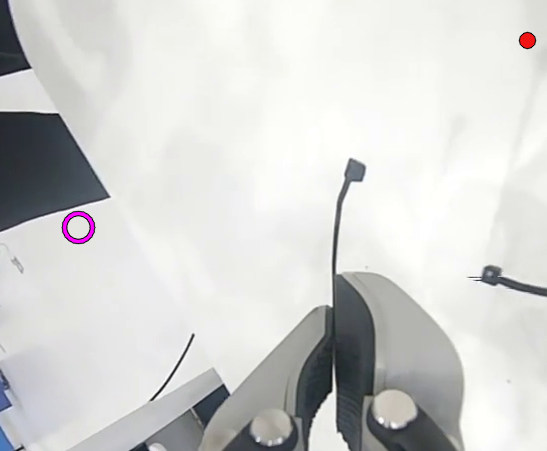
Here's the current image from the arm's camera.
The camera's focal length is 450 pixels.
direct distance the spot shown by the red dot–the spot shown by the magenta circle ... 227.8 centimetres
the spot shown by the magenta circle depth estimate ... 220.2 centimetres
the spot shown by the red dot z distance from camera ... 13.1 centimetres
